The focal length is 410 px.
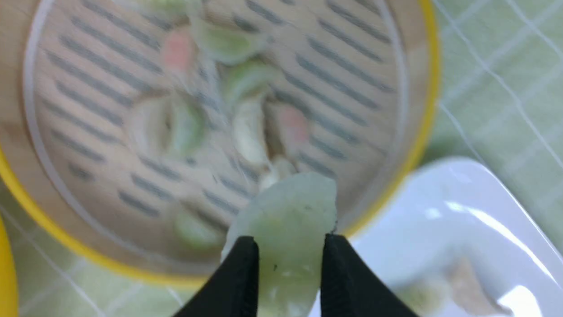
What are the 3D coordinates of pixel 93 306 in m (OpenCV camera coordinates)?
(-0.131, 0.104, 0.285)

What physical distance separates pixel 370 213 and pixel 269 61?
0.112 meters

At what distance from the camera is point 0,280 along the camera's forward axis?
20.3cm

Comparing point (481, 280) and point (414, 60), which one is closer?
point (414, 60)

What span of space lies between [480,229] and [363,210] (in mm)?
115

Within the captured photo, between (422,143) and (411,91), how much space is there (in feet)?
0.128

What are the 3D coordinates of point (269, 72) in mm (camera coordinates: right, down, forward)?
(-7, -53, 251)

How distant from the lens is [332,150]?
10.76 inches

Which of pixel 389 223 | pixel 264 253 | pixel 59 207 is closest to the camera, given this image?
pixel 264 253

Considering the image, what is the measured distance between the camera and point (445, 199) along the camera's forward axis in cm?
29.9

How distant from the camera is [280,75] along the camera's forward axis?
0.259 metres

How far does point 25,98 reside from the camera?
0.242 m

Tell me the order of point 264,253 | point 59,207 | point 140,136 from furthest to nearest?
point 140,136 > point 59,207 > point 264,253

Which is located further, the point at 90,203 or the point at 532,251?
the point at 532,251

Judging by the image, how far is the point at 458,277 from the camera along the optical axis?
296mm

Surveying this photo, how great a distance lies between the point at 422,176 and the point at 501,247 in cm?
8.8

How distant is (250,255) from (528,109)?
0.294m

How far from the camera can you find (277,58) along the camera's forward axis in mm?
262

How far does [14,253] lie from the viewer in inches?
11.07

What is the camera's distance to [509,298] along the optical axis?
1.000ft

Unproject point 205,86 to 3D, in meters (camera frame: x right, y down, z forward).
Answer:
(-0.048, -0.045, 0.256)

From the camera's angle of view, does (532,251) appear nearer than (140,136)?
No

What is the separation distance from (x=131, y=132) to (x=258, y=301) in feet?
0.581
